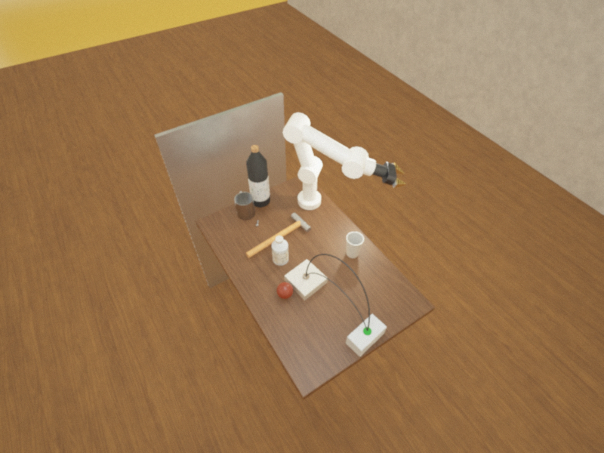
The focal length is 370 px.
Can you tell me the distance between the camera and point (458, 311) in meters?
2.359

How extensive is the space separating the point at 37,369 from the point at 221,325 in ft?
3.408

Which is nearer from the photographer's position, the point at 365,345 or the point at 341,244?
the point at 365,345

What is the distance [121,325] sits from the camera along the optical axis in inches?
90.20

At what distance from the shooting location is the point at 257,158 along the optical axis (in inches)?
60.36

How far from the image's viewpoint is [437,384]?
2072mm

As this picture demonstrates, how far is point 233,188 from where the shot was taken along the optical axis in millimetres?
1977

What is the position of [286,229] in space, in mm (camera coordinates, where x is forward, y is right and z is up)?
(1609, -66, -15)

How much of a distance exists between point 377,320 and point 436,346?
111.8 centimetres

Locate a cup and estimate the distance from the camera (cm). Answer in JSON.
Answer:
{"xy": [354, 239], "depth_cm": 153.4}

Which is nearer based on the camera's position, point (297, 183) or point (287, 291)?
point (287, 291)

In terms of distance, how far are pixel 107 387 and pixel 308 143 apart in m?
1.739

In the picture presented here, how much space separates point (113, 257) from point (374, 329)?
2.053 m

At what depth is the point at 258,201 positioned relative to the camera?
1695 mm

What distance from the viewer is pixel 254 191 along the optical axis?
165.2 centimetres

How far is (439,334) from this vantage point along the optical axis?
2262mm

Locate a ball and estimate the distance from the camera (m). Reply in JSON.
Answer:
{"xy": [285, 290], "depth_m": 1.381}

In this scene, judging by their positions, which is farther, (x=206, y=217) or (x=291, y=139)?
(x=206, y=217)

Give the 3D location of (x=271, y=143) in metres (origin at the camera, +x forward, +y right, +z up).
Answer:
(1.913, -0.156, 0.426)

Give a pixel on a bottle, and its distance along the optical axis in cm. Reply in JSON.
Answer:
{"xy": [280, 251], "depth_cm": 144.9}
